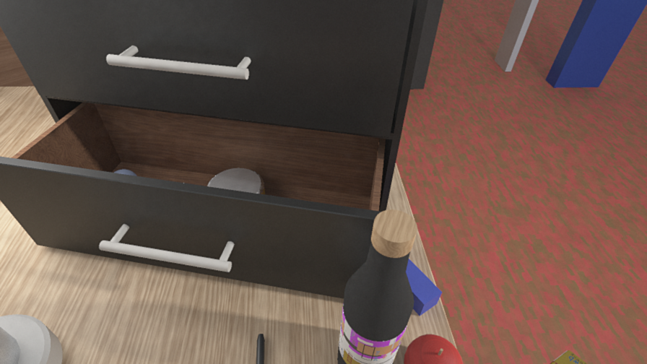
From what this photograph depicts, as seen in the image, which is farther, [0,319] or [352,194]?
[352,194]

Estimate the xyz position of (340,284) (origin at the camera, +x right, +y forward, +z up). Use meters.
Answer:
(0.020, 0.434, -0.122)

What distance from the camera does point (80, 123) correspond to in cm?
53.7

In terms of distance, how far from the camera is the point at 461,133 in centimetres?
216.4

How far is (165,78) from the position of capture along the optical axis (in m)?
0.424

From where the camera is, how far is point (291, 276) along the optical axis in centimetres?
44.1

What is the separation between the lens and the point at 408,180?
1845 millimetres

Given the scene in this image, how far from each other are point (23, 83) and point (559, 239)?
2.962 metres

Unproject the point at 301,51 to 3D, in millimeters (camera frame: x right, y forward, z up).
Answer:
(-22, 373, 133)

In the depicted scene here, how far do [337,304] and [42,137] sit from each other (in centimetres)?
44.2

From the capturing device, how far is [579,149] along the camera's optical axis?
2.071m

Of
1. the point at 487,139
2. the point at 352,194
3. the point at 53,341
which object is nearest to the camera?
the point at 53,341

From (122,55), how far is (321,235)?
0.914 ft

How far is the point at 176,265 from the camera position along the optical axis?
0.472 m

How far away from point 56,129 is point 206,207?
0.285 metres

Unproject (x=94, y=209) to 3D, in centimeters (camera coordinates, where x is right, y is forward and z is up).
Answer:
(-26.4, 42.0, -3.1)

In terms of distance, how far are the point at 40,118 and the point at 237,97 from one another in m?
0.583

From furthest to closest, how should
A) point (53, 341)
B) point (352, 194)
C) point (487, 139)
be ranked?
point (487, 139), point (352, 194), point (53, 341)

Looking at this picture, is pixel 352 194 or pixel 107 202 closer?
pixel 107 202

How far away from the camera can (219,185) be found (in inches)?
21.53

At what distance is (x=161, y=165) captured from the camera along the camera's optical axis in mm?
624

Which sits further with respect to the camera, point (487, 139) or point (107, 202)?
point (487, 139)

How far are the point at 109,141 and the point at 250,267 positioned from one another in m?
0.350
